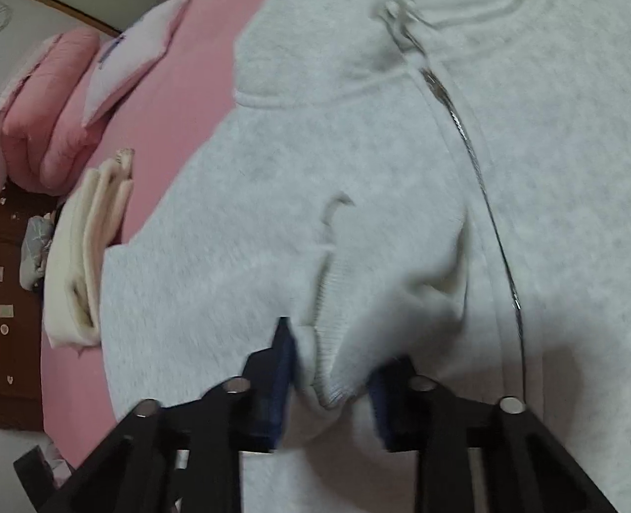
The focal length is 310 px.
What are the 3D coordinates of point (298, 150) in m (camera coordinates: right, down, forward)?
(-0.009, -0.058, 0.161)

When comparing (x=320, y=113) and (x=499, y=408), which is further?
(x=320, y=113)

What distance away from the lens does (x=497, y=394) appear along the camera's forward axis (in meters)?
0.091

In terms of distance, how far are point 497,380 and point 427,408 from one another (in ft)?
0.149

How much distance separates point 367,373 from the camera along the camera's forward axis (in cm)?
9.4

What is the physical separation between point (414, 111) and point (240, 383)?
140 millimetres

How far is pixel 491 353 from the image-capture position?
0.097m

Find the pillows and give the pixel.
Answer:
(136, 52)

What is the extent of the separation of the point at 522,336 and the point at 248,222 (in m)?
0.143

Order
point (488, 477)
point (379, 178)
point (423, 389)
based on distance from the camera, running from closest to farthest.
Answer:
point (488, 477)
point (423, 389)
point (379, 178)

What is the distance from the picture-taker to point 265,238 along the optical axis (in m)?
0.154

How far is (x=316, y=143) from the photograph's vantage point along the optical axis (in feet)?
0.515

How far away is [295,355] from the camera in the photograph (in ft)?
0.333

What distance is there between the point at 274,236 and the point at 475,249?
0.095 metres

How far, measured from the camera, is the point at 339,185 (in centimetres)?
14.3

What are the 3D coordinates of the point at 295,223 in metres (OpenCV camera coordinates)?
(-0.009, -0.016, 0.147)

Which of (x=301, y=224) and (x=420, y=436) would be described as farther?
(x=301, y=224)

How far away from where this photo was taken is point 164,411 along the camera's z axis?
0.070 m
